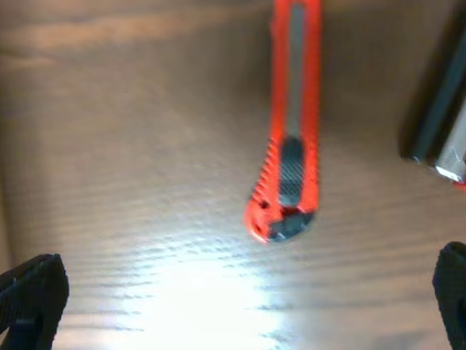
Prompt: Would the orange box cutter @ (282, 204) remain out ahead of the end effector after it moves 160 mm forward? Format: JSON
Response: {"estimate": false}

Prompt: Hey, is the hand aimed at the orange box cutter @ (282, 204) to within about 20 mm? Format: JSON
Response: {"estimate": false}

